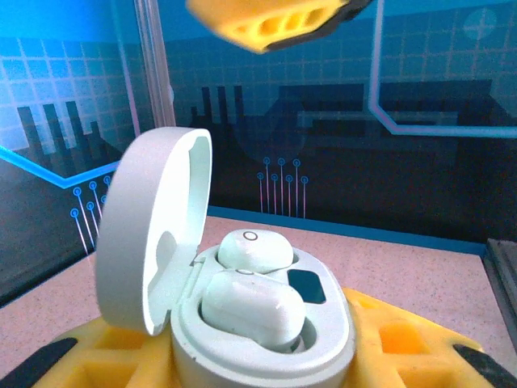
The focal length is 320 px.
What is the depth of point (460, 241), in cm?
61.7
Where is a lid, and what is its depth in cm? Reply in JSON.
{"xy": [157, 201], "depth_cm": 4.8}
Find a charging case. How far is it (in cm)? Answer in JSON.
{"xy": [132, 276], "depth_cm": 4.9}
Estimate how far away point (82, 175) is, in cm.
63.5
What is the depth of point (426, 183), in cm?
61.0
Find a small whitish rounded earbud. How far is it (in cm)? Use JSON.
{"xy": [257, 250], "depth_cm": 8.4}
